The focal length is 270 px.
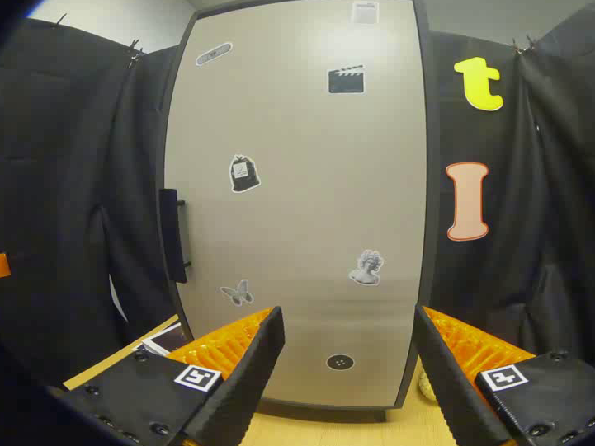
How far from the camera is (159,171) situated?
341 mm

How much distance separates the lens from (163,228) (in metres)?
0.32

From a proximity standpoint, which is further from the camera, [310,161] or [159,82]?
[159,82]

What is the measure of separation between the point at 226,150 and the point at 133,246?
2.874ft

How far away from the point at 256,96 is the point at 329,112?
9.7 centimetres

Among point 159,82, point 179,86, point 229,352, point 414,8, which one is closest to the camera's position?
point 229,352

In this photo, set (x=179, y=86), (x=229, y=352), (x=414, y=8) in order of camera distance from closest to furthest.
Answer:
(x=229, y=352) → (x=414, y=8) → (x=179, y=86)

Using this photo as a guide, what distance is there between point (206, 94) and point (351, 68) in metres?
0.19

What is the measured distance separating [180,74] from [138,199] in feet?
2.56

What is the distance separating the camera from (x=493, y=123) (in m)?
0.58

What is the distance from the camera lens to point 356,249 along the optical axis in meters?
0.29

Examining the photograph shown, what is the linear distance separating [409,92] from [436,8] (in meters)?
0.96

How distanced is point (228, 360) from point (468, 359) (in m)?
0.10

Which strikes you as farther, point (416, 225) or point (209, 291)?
point (209, 291)

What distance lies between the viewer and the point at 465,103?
1.970ft

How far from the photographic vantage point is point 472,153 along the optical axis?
0.63m

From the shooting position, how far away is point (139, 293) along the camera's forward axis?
3.097 feet

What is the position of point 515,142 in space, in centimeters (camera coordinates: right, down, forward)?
(65.8, -27.4, 56.5)

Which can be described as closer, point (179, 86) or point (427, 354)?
point (427, 354)

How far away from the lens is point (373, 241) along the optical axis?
285 millimetres

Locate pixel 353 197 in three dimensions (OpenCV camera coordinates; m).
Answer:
(0.061, -0.031, 0.280)

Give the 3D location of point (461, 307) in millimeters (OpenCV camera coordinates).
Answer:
(529, 342, 717)

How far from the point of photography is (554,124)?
415 mm
